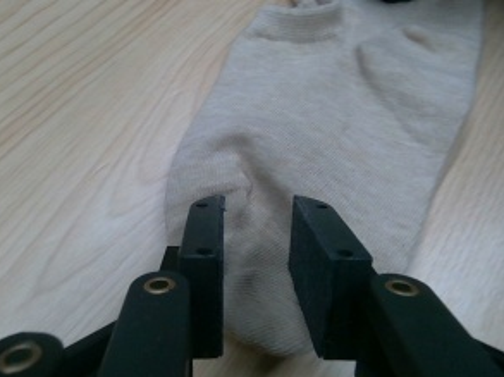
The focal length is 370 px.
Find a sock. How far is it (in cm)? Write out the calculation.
Pixel: (327, 124)
Opposite edges: (202, 110), (428, 198)
Size in pixels = sqrt((428 - 202)**2 + (198 - 110)**2) = 243 px
Real size ~ 7.6 cm
Depth = focal length * real size / size in pixels = 370 * 7.6 / 243 = 11.6 cm
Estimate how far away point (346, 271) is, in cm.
7.0
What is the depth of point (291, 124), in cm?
11.5
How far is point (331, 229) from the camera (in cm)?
8.0
